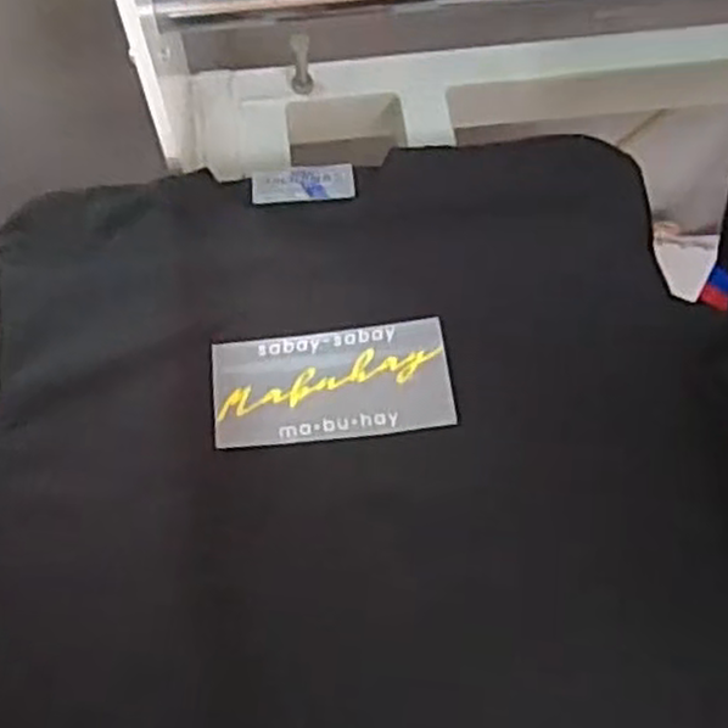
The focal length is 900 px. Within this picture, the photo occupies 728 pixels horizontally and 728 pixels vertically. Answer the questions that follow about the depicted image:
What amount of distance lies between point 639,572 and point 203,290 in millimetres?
314

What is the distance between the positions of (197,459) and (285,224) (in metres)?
0.184

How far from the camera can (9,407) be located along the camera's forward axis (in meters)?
0.532

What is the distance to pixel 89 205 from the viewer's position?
0.613 metres

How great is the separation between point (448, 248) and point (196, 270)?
0.166 meters

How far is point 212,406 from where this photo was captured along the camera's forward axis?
1.774ft

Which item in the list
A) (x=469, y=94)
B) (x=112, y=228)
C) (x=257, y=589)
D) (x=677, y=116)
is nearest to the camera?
(x=257, y=589)

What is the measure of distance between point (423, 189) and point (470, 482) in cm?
21.7

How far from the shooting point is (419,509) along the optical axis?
52.4cm

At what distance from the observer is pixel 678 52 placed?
0.842 metres

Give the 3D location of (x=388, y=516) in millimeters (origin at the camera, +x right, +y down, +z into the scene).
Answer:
(14, 90, 524)

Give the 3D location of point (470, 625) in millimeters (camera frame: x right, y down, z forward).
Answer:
(59, 146, 500)

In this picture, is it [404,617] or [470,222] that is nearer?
[404,617]

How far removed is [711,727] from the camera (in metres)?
0.466

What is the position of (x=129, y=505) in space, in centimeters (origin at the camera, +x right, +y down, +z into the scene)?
(-13.3, 8.0, 50.2)

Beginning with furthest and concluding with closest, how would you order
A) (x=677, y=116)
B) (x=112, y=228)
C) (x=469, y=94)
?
(x=677, y=116)
(x=469, y=94)
(x=112, y=228)

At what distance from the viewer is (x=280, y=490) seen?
523 mm

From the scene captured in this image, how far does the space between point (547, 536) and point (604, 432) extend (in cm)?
6.8

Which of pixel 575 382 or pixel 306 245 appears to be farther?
pixel 306 245

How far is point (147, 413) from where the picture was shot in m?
0.531

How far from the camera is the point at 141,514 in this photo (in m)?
0.501

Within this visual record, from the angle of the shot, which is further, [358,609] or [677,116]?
[677,116]

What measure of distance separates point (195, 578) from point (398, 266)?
239 millimetres
